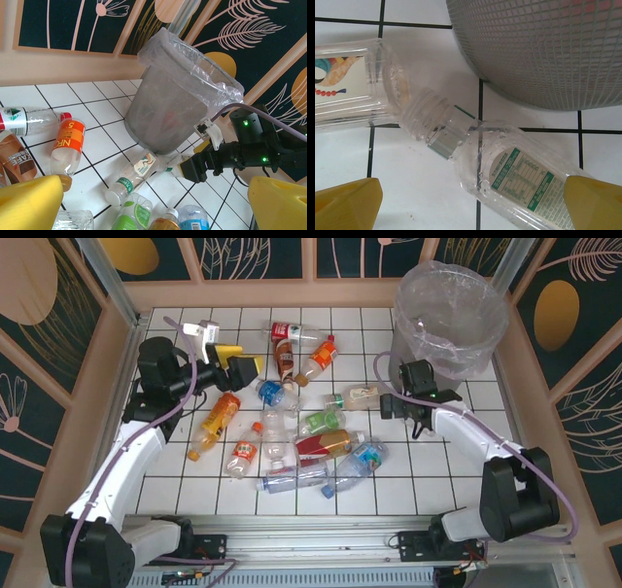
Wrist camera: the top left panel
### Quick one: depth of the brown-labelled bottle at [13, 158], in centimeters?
Approximately 31.6 cm.

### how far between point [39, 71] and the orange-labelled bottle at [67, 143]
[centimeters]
Close to 27.5 cm.

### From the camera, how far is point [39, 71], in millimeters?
It's 533 mm away.

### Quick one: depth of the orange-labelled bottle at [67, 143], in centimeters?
Looks like 38.9 cm.

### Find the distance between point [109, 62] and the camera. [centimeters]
About 71.3 cm from the camera.

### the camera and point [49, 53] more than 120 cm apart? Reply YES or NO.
NO

